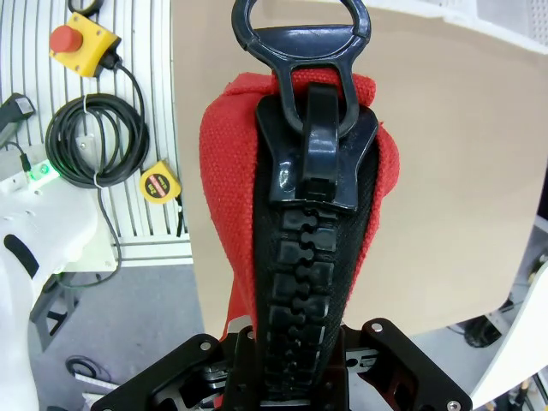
Question: I want the one farther from the camera, pixel (490, 274) or pixel (63, 390).
Answer: pixel (63, 390)

Question: Depth of pixel (185, 184) from the viewer?
Answer: 0.34 meters

Question: Pixel (402, 306) to pixel (347, 42), how far?
Answer: 0.47 meters

Question: Where along the depth axis is pixel (72, 322), counting from the camera?
Answer: 1.47 meters

Question: What is the distance between the camera and pixel (52, 225)?
Answer: 0.35 meters

